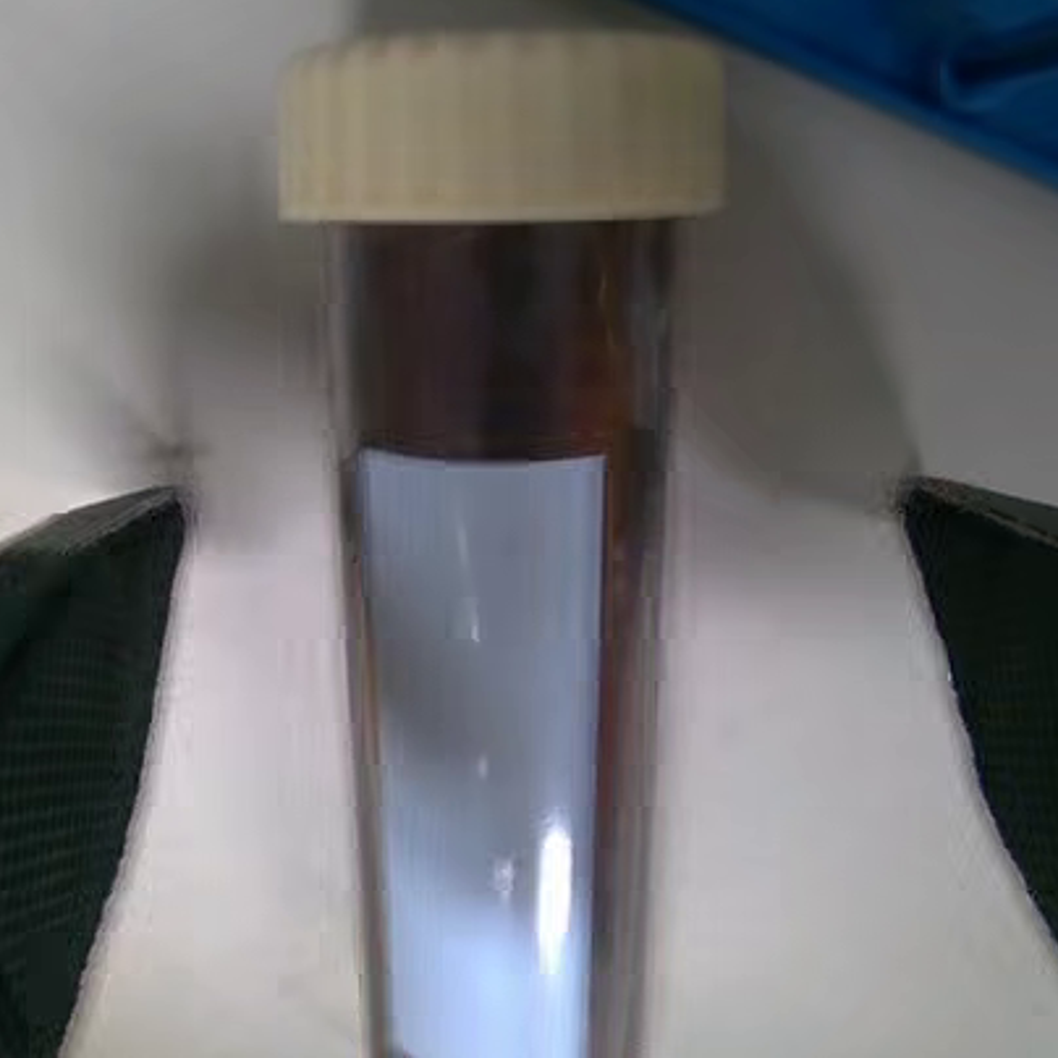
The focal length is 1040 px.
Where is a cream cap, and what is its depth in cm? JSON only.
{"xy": [477, 127], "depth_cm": 7.3}
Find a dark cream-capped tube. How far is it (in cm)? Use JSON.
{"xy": [501, 182], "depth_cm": 7.3}
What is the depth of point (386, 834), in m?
0.090
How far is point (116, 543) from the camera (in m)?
0.084
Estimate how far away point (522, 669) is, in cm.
8.1
